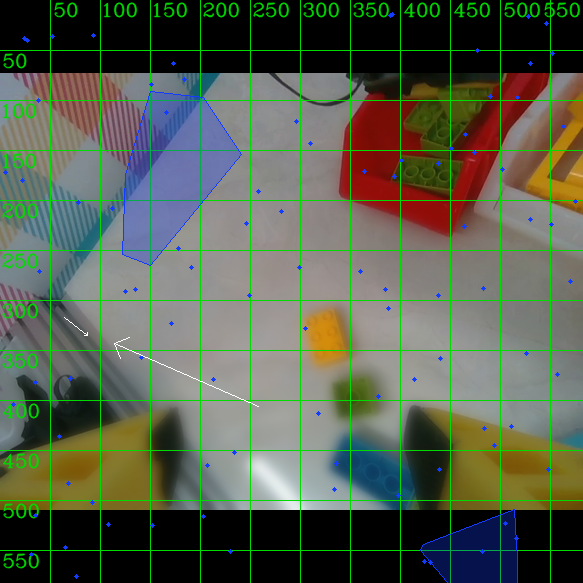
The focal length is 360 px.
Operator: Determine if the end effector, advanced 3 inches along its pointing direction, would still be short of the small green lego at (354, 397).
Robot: Yes.
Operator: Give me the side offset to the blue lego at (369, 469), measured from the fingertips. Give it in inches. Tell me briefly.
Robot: It comes to 2.4 inches to the right.
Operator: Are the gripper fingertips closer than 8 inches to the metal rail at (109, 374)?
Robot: No.
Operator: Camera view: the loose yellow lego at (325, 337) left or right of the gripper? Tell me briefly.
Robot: Right for the loose yellow lego at (325, 337).
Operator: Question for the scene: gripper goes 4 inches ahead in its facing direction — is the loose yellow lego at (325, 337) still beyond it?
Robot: Yes.
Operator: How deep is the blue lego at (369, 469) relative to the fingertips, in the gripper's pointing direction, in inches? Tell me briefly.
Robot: Looks like 4.8 inches.
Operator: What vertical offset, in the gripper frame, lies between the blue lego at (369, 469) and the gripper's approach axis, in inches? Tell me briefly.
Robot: A correction of 6.9 inches down.
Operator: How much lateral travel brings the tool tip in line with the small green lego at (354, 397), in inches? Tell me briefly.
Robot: 2.2 inches to the right or so.
